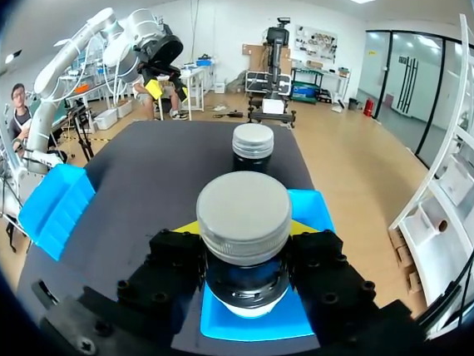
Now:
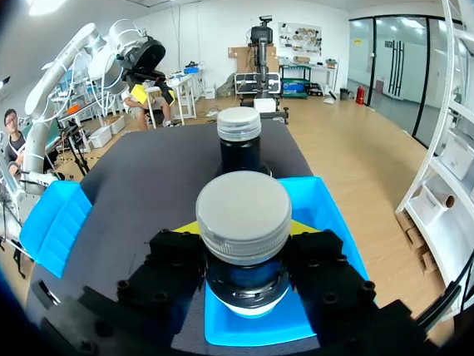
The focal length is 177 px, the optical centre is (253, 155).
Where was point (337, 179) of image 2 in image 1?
[335, 188]
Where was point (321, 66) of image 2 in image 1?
[333, 74]
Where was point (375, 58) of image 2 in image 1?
[387, 72]
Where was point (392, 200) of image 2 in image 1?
[387, 217]
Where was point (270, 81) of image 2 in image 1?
[281, 83]
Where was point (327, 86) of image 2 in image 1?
[337, 94]
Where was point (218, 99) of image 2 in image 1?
[227, 94]
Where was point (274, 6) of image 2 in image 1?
[294, 8]
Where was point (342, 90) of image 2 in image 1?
[351, 99]
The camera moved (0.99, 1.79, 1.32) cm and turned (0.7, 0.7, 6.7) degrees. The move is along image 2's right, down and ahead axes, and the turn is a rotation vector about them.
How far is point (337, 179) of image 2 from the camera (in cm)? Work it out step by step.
Same point in image 1: (335, 188)
Lens distortion: too large to triangulate
Estimated depth ~ 148.3 cm
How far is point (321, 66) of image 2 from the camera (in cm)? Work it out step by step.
Same point in image 1: (333, 74)
Lens distortion: too large to triangulate
Estimated depth ~ 367.1 cm
